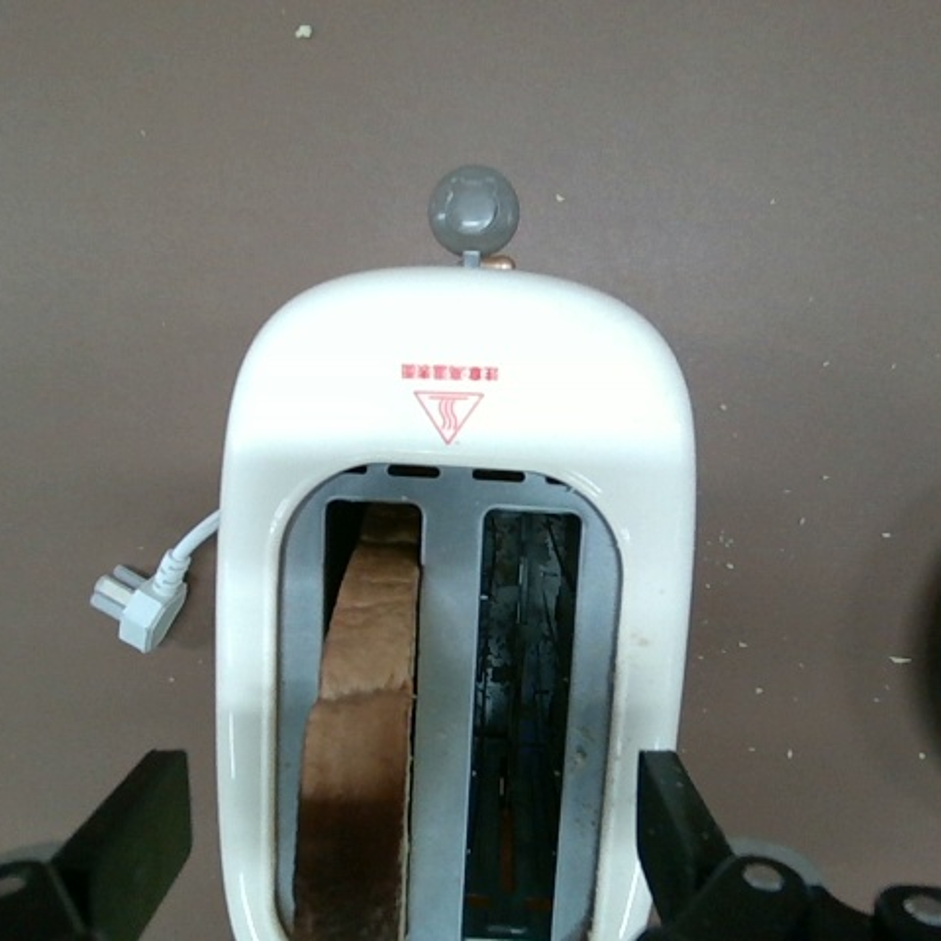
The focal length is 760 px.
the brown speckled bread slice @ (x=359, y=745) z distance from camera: 13.9 centimeters
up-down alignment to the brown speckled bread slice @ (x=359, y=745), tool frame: up: 1.5 centimeters
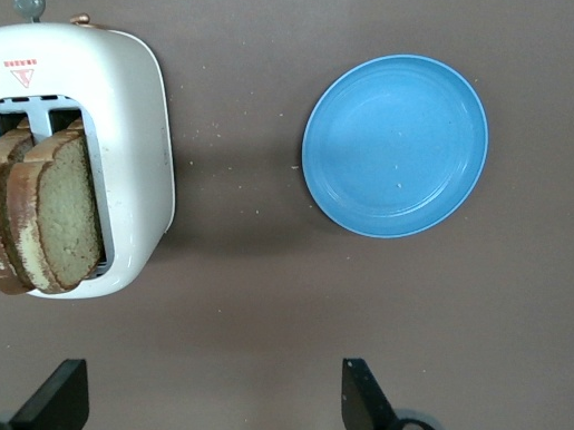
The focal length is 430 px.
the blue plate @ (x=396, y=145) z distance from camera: 47.8 centimeters
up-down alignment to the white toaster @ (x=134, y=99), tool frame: up: 13.0 centimeters
